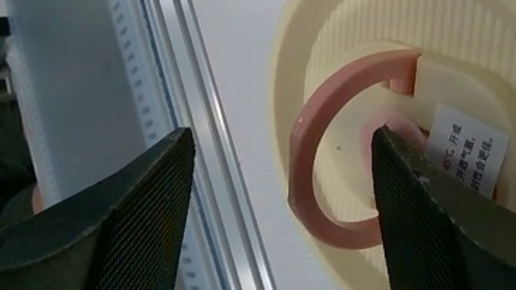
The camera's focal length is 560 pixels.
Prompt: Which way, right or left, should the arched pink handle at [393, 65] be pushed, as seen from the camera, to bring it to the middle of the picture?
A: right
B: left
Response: B

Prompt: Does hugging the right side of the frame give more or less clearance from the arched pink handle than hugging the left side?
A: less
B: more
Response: A

